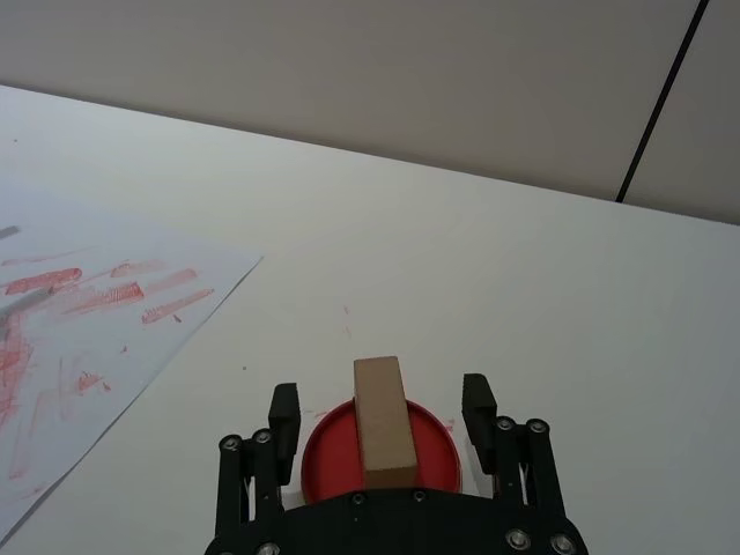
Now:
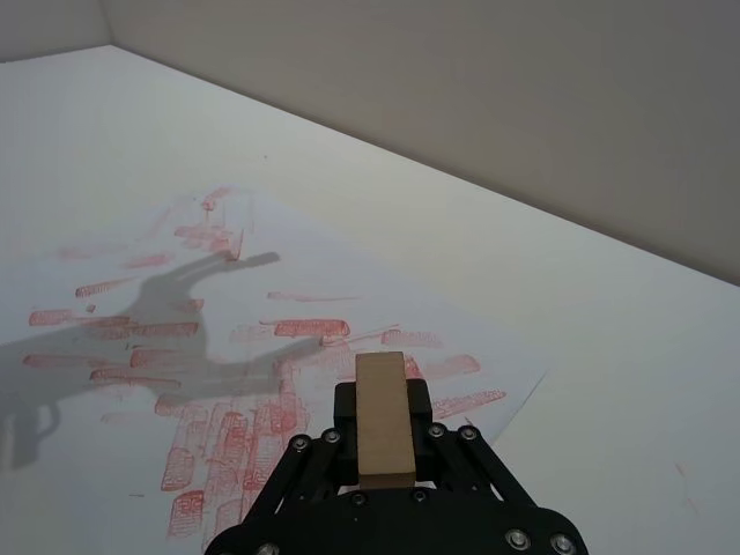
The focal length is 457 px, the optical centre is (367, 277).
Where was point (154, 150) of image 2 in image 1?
out of view
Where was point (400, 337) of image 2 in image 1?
[129, 268]
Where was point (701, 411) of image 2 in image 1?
[373, 264]
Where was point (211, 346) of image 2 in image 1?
out of view
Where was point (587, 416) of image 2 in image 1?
[281, 290]
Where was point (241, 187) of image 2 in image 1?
out of view
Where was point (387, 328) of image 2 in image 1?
[118, 265]
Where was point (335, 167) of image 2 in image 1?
[88, 137]
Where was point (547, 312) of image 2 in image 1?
[265, 220]
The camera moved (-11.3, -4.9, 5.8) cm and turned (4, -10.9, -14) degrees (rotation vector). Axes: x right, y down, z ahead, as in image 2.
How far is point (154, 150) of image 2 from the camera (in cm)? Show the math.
In image 1: out of view, so can't triangulate
Estimated depth ≈ 43.1 cm
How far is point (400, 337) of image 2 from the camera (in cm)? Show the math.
In image 1: (129, 268)
Lens distortion: small
Without the rotation = (129, 268) rotated by (-4, 10.9, 14) degrees = (235, 256)
Disparity in x = 235 - 400 = -165 px
Pixels from centre = 235 - 367 = -132 px
Depth = (focal length · move right - pixels from centre · move ahead) / disparity = (457 · (-11.3) - (-132) · 5.8) / (-165) = (-5164.1 - (-765.6)) / (-165) = -4398.5 / (-165) = 26.7 cm
